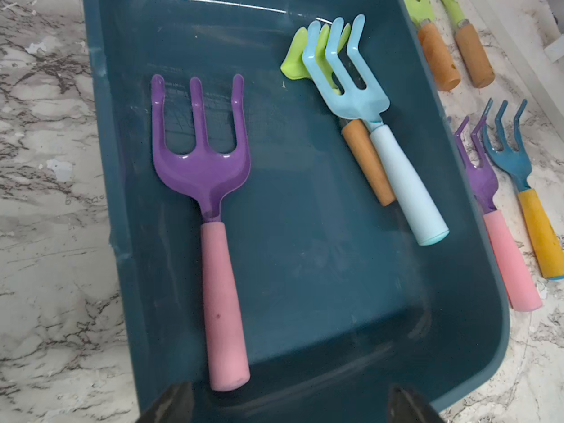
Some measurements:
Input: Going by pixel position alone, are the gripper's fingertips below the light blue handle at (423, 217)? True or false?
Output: True.
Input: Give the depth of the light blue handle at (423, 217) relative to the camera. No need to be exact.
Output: 247 mm.
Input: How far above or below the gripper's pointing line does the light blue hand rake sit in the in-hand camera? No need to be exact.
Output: Up: 55 mm.
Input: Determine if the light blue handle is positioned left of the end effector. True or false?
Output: False.
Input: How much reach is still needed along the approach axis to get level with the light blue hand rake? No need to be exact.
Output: 234 mm.
